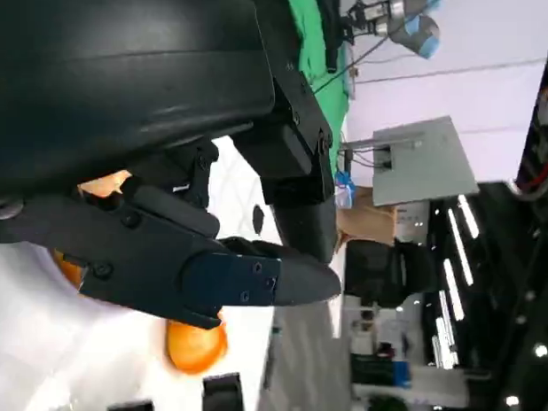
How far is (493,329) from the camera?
4.895 metres

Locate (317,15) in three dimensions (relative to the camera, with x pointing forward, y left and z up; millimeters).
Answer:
(864, -107, 476)

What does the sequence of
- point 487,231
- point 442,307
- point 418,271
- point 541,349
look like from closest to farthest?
1. point 418,271
2. point 541,349
3. point 487,231
4. point 442,307

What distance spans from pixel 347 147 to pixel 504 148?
1.271 m

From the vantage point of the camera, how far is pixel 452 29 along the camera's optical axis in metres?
1.820

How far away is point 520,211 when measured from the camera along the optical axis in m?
4.267

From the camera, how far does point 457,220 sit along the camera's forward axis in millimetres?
5418

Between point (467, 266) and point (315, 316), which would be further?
point (467, 266)

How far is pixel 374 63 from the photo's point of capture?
6.539ft

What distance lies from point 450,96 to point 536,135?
256.3 cm

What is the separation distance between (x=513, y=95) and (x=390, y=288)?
52.65 inches

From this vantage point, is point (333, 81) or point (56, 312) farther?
point (333, 81)

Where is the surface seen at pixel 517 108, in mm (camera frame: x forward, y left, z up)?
(1963, -1400, 561)

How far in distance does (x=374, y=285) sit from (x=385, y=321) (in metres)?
4.098

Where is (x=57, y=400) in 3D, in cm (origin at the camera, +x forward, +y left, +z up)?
(24.7, 15.4, -13.9)

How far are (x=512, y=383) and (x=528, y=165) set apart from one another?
277.7 cm

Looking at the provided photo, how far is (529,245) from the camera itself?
4.096 m

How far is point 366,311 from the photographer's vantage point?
5980mm

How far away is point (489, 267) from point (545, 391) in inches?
62.51

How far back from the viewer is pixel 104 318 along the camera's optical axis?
0.295 m

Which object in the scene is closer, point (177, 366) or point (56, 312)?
point (56, 312)

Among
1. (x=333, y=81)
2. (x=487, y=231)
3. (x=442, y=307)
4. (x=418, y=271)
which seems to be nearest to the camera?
(x=333, y=81)

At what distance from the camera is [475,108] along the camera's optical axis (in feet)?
6.622
